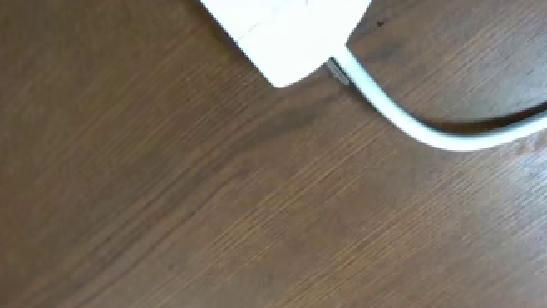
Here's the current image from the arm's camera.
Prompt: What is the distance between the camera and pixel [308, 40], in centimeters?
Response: Approx. 23.3 cm.

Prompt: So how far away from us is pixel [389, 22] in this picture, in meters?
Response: Approx. 0.257 m.

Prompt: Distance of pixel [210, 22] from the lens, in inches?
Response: Approx. 10.0 in.

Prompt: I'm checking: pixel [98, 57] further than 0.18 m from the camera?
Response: Yes.

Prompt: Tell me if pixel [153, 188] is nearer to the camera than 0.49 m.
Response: Yes.

